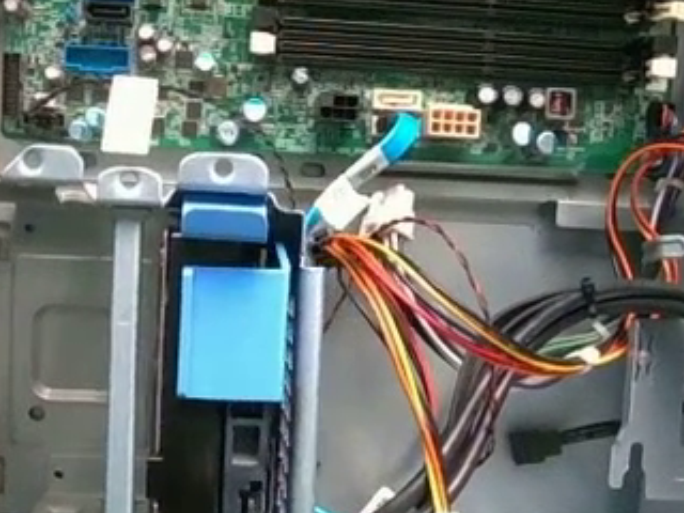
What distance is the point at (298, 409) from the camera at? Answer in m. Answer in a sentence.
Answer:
It's roughly 0.179 meters from the lens.
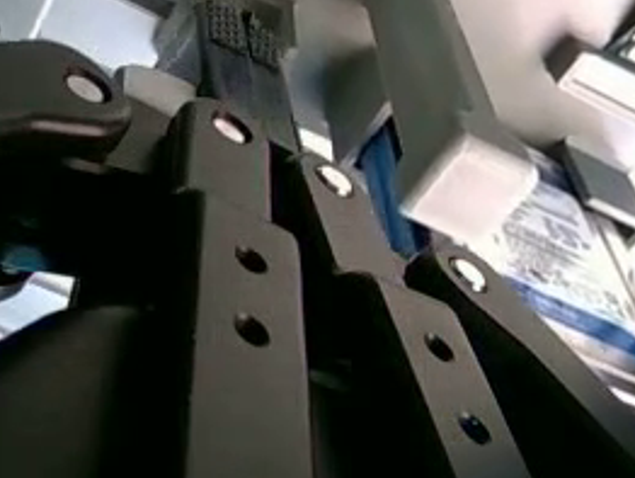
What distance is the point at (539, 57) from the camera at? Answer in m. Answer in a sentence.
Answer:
It's roughly 0.393 meters from the lens.
